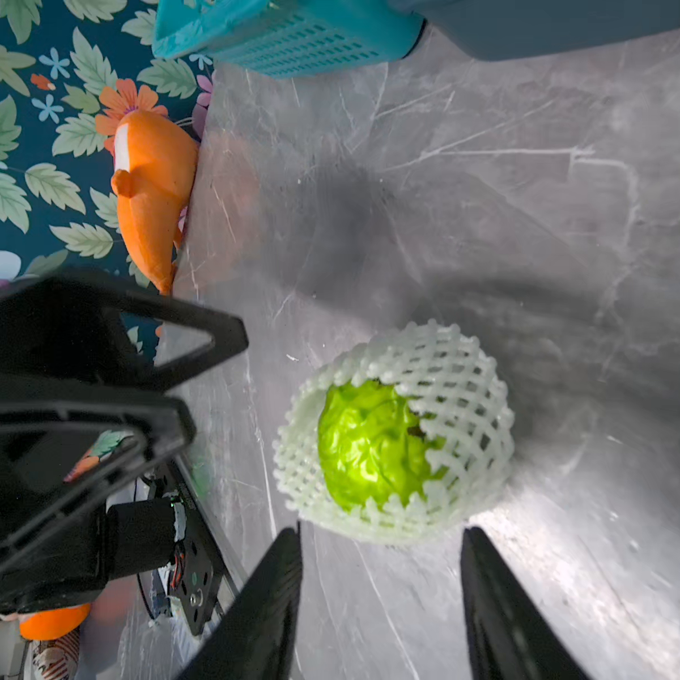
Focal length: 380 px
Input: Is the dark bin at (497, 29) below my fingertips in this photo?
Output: no
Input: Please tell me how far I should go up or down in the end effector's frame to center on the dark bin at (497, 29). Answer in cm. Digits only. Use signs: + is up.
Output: +12.3
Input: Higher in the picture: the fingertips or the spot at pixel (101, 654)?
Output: the fingertips
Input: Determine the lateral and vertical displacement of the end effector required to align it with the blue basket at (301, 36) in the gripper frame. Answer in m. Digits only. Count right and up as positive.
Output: -0.045, +0.136
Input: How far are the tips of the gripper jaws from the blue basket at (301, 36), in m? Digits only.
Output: 0.267
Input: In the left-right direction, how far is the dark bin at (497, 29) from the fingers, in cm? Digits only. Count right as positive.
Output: +5.3
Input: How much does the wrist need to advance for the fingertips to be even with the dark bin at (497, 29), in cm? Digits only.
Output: 14.0
